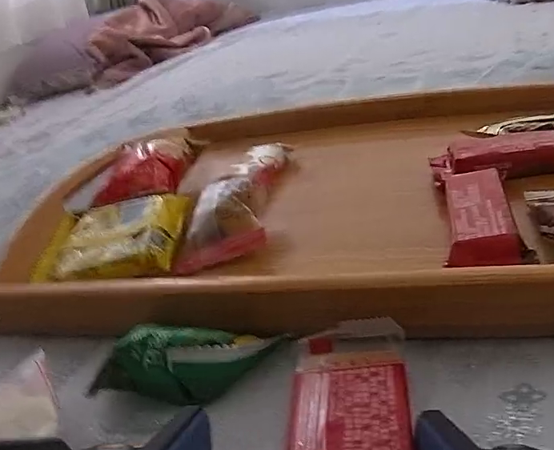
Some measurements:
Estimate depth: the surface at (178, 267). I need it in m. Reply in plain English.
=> The distance from the camera to the surface at (178, 267) comes out to 0.275 metres.
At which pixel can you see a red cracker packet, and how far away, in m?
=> (350, 431), 0.148 metres
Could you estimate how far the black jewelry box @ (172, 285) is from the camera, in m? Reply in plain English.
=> There isn't a black jewelry box in this view.
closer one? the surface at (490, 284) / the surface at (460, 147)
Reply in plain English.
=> Comparing how far the surface at (490, 284) and the surface at (460, 147) are from the camera, the nearer is the surface at (490, 284).
